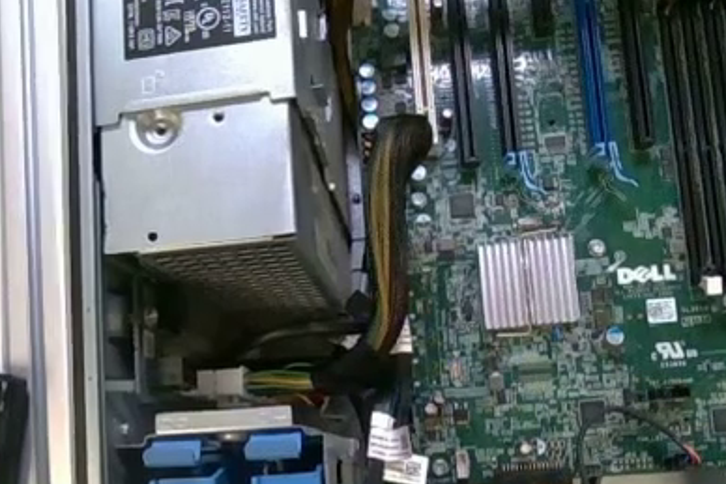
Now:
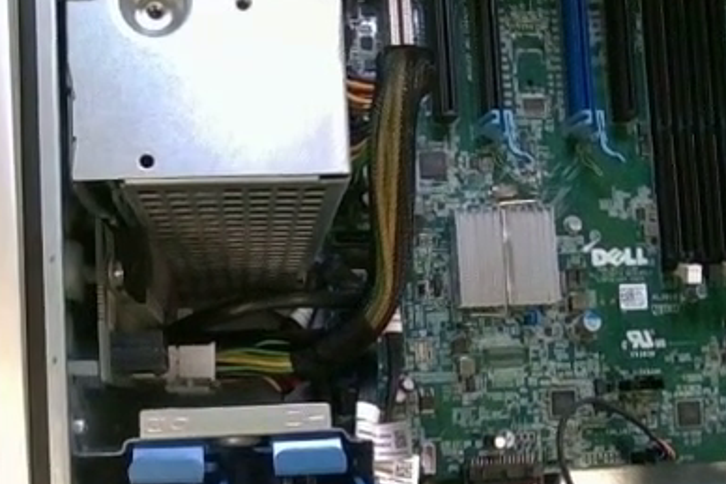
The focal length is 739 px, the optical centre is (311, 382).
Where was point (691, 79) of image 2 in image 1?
[714, 101]
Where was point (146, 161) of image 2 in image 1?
[153, 237]
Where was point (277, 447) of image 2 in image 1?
[252, 439]
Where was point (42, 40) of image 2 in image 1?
[83, 161]
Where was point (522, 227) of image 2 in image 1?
[540, 253]
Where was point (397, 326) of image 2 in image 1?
[406, 347]
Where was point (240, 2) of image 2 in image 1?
[216, 117]
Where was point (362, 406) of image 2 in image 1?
[376, 415]
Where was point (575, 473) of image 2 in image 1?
[609, 478]
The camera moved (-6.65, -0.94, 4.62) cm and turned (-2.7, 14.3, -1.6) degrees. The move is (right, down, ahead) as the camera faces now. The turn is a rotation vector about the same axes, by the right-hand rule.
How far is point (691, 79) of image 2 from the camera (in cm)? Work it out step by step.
In image 1: (714, 101)
Lens distortion: small
Without the rotation = (714, 101) rotated by (2.7, -14.3, 1.6) degrees = (511, 98)
Shift in x = 511 − 691 = -180 px
Pixels from centre = 511 − 311 = 200 px
Depth = (focal length × move right − pixels from centre × move ahead) ÷ shift = (739 × (-6.65) − 200 × 4.62) ÷ (-180) = (-4914.35 − 924) ÷ (-180) = -5838.35 ÷ (-180) = 32.4 cm
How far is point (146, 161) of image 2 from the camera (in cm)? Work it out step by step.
In image 1: (153, 237)
Lens distortion: small
Without the rotation = (153, 237) rotated by (2.7, -14.3, 1.6) degrees = (-53, 178)
Shift in x = -53 − 146 = -199 px
Pixels from centre = -53 − 311 = -364 px
Depth = (focal length × move right − pixels from centre × move ahead) ÷ shift = (739 × (-6.65) − (-364) × 4.62) ÷ (-199) = (-4914.35 − (-1681.68)) ÷ (-199) = -3232.67 ÷ (-199) = 16.2 cm
